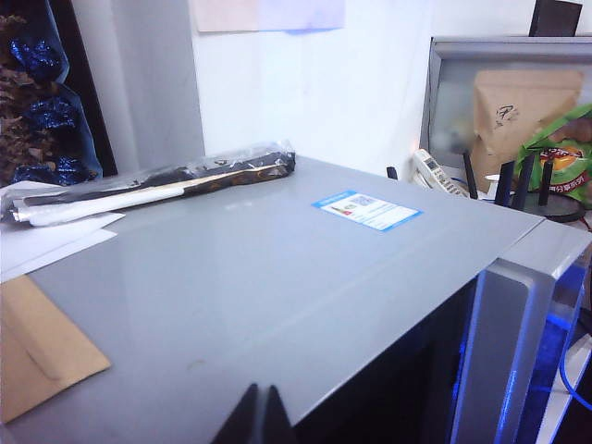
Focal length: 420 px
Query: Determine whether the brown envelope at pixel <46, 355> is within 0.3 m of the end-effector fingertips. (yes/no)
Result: Yes.
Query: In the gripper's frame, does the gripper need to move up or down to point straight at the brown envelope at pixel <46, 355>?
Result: Down.
